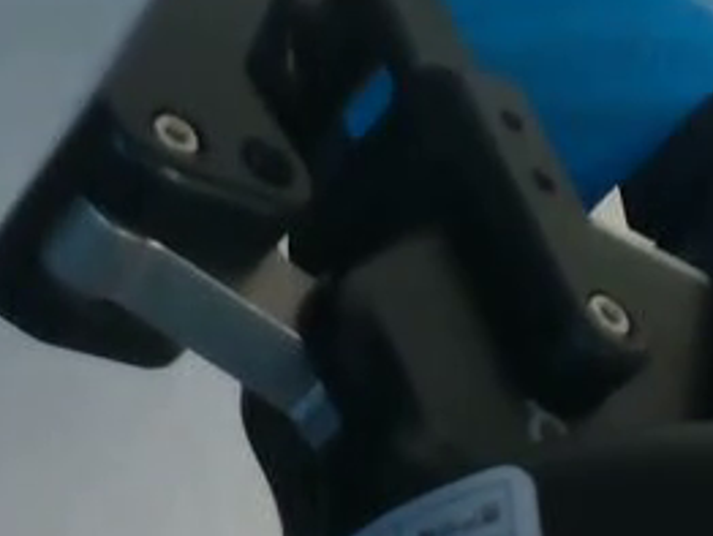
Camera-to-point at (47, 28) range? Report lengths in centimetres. about 37.1 cm
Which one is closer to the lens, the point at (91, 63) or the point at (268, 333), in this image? the point at (268, 333)
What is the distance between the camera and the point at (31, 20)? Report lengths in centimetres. about 36.9 cm
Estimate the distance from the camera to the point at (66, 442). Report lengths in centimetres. about 45.1 cm
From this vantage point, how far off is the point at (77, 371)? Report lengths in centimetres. about 43.5 cm
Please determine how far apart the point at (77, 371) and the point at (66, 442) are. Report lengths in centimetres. about 2.6 cm
